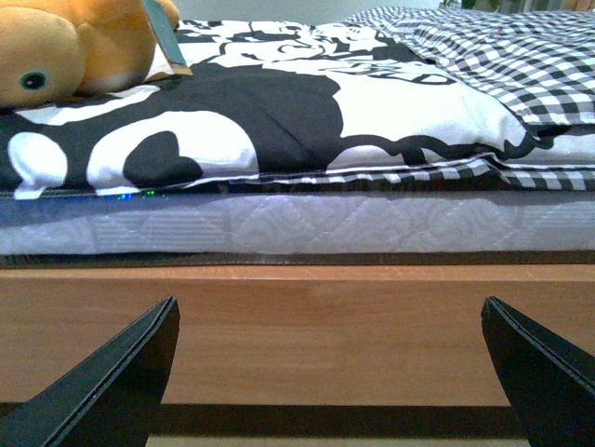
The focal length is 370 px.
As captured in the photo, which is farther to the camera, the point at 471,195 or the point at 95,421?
the point at 471,195

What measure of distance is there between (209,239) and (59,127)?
13.6cm

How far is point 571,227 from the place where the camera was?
29.1 cm

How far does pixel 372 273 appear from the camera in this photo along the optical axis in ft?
0.937

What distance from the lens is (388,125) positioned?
26.7 cm

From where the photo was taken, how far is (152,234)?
0.910 feet

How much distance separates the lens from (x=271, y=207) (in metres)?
0.273

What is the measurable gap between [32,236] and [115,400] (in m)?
0.261

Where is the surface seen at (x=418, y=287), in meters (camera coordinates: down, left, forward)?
(0.045, -0.092, 0.280)

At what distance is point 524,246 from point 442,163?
11.0 cm

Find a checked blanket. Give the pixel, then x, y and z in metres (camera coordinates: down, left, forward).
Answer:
[502, 56], at (-0.212, -0.255, 0.455)

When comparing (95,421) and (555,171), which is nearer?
(95,421)

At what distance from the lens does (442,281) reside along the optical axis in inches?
10.92

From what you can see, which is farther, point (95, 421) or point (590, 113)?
point (590, 113)

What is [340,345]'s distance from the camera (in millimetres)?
313

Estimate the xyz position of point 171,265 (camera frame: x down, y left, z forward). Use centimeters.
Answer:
(3.0, 9.8, 28.8)

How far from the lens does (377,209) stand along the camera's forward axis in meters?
0.278

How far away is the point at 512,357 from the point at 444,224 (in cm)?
21.4
